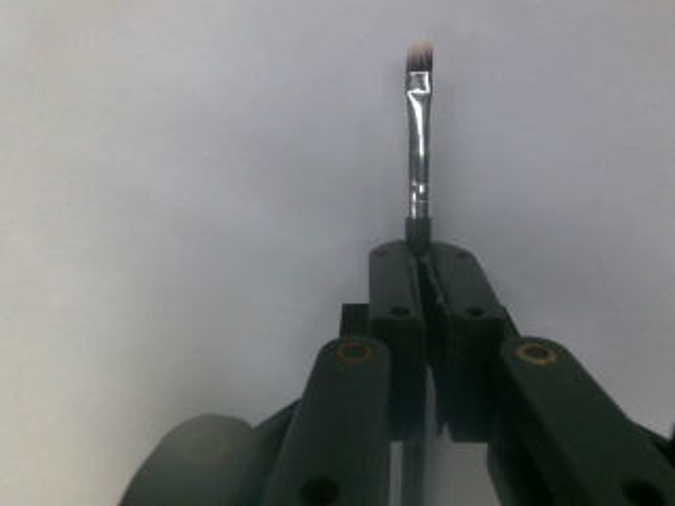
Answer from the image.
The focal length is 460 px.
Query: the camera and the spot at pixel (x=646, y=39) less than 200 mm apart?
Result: yes
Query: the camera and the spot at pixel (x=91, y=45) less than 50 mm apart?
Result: no
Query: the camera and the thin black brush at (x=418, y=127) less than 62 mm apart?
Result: no
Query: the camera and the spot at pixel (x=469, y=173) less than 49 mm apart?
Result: no
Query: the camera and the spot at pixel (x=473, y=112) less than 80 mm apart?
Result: no
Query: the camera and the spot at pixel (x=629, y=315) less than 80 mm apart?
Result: no
